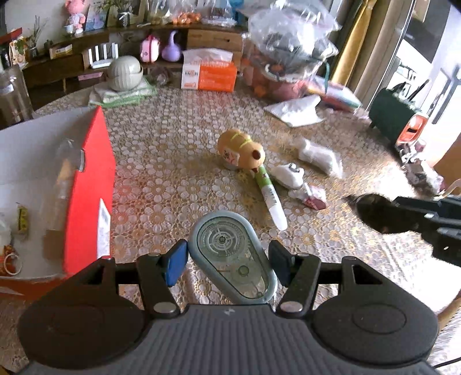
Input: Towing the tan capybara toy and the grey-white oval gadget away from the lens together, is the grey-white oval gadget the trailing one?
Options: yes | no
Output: yes
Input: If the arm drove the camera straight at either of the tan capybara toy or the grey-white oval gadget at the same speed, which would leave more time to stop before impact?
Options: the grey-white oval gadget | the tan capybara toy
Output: the tan capybara toy
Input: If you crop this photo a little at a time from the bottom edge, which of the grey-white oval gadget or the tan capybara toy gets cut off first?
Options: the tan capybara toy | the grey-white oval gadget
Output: the grey-white oval gadget
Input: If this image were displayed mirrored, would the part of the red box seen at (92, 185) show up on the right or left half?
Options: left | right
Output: right
